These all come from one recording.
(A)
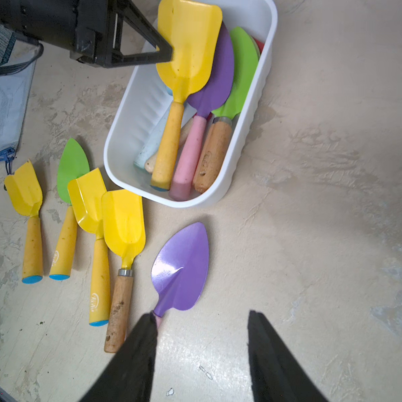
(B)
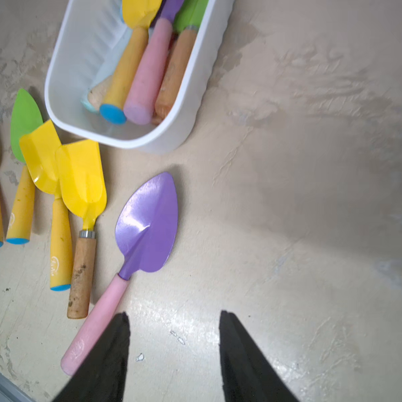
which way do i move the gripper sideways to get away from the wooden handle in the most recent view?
Right.
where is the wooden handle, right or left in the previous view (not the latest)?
Left.
